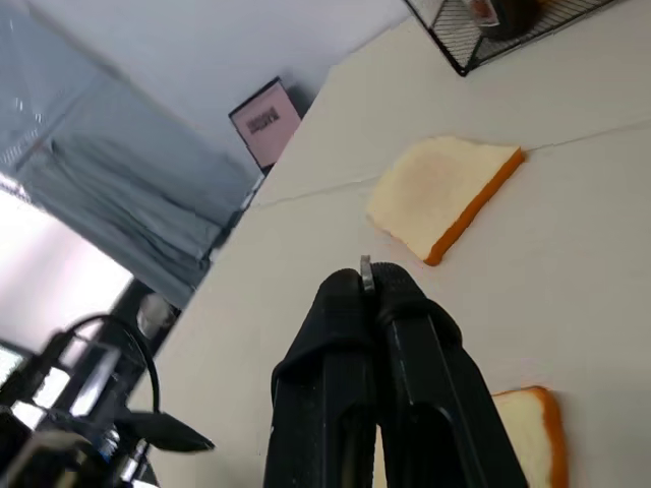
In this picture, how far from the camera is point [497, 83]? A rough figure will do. 37 cm
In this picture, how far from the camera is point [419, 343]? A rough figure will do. 7 cm
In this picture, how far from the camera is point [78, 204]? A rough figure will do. 130 cm
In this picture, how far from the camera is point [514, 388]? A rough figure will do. 21 cm
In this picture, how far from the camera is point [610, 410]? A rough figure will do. 17 cm
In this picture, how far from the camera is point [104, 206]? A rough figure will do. 134 cm
